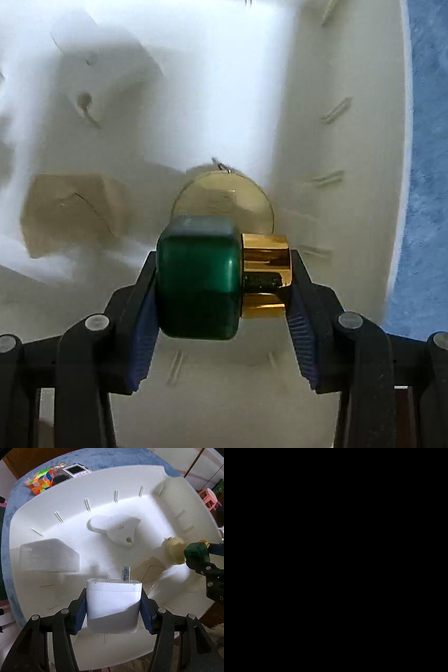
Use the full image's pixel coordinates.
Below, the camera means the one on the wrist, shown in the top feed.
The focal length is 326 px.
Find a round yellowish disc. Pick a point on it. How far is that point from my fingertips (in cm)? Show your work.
Where the fingertips would meet: pixel (227, 266), depth ≈ 12.9 cm
Round yellowish disc: pixel (225, 199), depth ≈ 15.7 cm
Forward = object depth − fingertip depth = 15.7 − 12.9 = 2.8 cm
Right of the fingertips ≈ -0.1 cm
Down from the fingertips ≈ -2.5 cm
Distance = √(forward² + right² + down²) = √(2.8² + (-0.1)² + (-2.5)²) = 3.8 cm
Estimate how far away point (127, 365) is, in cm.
6.6
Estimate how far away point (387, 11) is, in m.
0.112
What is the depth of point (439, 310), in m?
0.166
